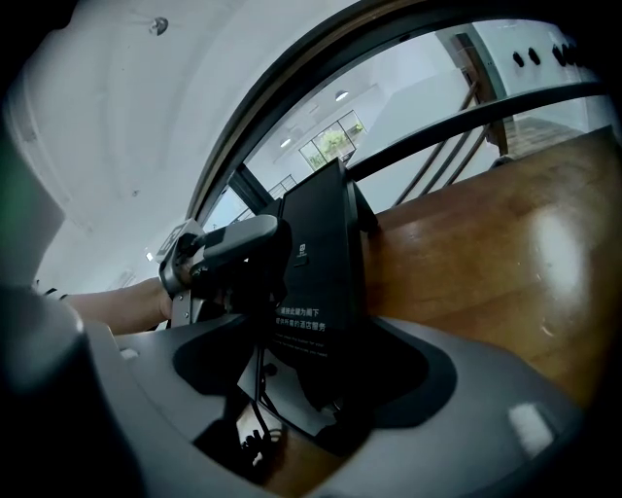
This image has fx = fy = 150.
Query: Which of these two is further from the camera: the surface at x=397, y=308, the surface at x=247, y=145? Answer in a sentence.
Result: Checking the surface at x=397, y=308 against the surface at x=247, y=145, the farther from the camera turns out to be the surface at x=247, y=145.
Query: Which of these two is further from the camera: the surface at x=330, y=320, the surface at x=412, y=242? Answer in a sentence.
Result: Checking the surface at x=330, y=320 against the surface at x=412, y=242, the farther from the camera turns out to be the surface at x=412, y=242.
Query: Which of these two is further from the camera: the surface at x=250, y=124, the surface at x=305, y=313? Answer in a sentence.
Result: Checking the surface at x=250, y=124 against the surface at x=305, y=313, the farther from the camera turns out to be the surface at x=250, y=124.
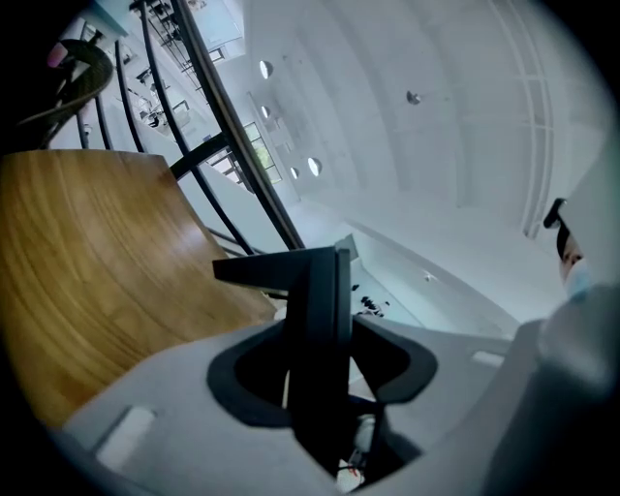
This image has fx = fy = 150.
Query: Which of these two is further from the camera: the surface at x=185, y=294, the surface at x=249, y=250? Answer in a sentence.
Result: Checking the surface at x=185, y=294 against the surface at x=249, y=250, the farther from the camera turns out to be the surface at x=249, y=250.
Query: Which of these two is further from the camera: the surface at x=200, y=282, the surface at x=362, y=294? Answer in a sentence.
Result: Checking the surface at x=200, y=282 against the surface at x=362, y=294, the farther from the camera turns out to be the surface at x=362, y=294.
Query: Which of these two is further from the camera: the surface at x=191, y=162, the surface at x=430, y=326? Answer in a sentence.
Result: Checking the surface at x=191, y=162 against the surface at x=430, y=326, the farther from the camera turns out to be the surface at x=430, y=326.
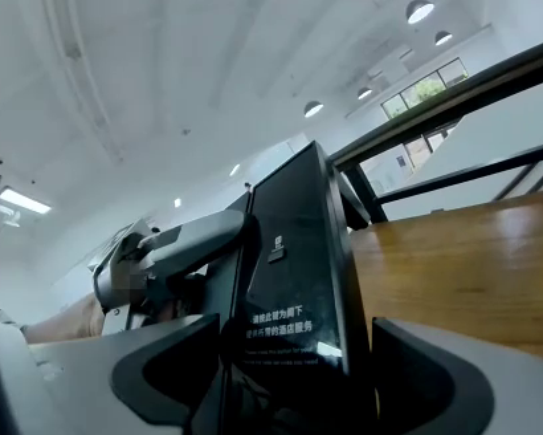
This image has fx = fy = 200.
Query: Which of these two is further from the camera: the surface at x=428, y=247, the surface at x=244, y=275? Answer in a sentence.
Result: Checking the surface at x=428, y=247 against the surface at x=244, y=275, the farther from the camera turns out to be the surface at x=428, y=247.
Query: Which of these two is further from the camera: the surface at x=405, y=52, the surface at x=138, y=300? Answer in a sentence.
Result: Checking the surface at x=405, y=52 against the surface at x=138, y=300, the farther from the camera turns out to be the surface at x=405, y=52.
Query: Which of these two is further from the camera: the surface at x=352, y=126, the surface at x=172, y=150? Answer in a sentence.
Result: Checking the surface at x=352, y=126 against the surface at x=172, y=150, the farther from the camera turns out to be the surface at x=352, y=126.
